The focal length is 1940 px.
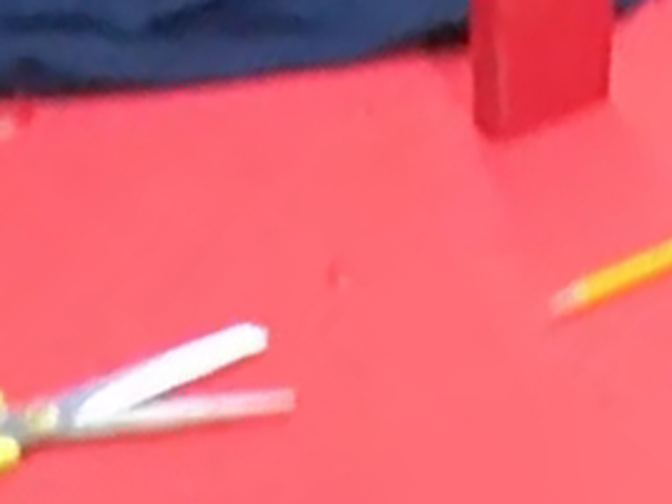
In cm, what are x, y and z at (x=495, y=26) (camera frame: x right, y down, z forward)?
(6.1, -8.6, 74.0)

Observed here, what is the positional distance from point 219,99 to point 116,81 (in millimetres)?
43

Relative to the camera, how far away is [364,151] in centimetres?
76.6

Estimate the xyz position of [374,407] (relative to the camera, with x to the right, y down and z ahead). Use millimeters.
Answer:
(13, 52, 647)

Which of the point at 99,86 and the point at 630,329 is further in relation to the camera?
the point at 99,86

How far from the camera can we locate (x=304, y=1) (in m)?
0.829

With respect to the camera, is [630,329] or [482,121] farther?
[482,121]

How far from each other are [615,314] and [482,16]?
13.4cm

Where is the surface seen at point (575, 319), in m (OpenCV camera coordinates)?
(0.084, 0.024, 0.676)

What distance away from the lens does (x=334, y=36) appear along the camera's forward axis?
2.677 feet

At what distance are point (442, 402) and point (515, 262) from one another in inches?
3.35

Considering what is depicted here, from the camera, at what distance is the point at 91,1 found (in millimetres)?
829

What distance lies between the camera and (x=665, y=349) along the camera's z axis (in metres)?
0.665

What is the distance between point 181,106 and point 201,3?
60 mm

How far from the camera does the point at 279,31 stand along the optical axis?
2.710 ft

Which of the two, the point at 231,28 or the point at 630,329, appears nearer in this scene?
the point at 630,329

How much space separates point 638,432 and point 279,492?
120 mm

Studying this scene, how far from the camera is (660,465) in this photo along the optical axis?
2.041ft

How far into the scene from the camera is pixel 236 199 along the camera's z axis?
29.62 inches

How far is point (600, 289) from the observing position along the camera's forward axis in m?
0.685

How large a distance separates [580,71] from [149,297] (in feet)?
0.643
